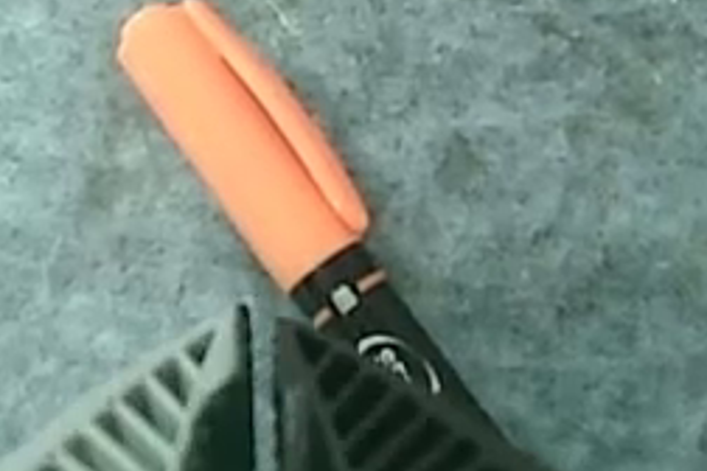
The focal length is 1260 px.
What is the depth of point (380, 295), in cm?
15.1
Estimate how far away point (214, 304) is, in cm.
15.9
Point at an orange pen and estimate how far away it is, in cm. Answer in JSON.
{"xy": [267, 164], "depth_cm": 15.3}
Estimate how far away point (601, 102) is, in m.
0.172
